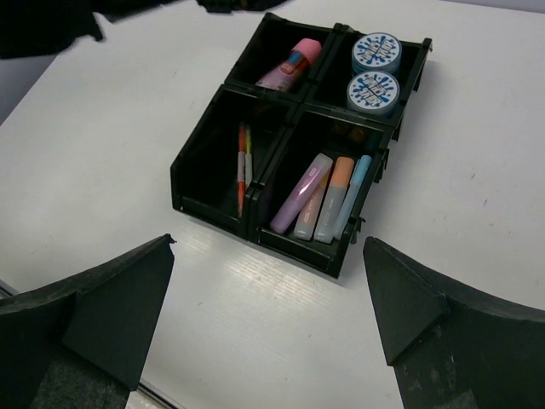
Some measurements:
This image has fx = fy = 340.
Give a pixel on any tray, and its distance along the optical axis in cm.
column 209, row 209, 42.6 centimetres
